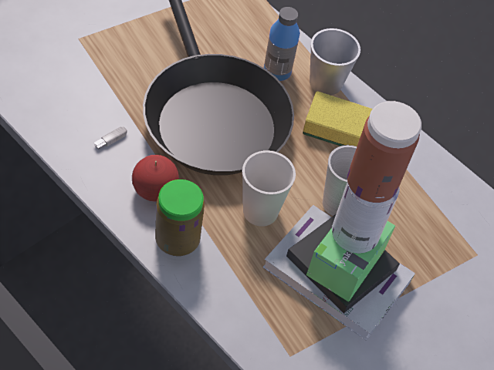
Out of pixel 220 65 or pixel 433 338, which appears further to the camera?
pixel 220 65

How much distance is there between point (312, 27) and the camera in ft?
9.529

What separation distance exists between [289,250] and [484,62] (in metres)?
1.819

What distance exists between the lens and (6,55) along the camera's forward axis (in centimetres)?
150.4

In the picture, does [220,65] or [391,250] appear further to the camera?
[220,65]

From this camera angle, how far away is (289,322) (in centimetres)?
127.6

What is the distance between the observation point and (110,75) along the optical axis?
1.503 metres

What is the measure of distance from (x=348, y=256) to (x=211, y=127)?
362mm

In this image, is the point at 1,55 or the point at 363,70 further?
the point at 363,70

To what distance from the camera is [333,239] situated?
48.43 inches

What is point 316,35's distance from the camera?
1484 millimetres

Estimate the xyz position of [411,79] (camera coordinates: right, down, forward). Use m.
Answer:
(0.515, -0.332, 2.821)

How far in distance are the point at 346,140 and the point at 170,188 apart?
341 millimetres

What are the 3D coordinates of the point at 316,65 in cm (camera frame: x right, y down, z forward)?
(11.4, -19.5, 147.4)

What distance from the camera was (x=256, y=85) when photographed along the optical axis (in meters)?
1.499

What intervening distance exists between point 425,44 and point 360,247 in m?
1.843

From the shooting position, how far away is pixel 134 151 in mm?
1419
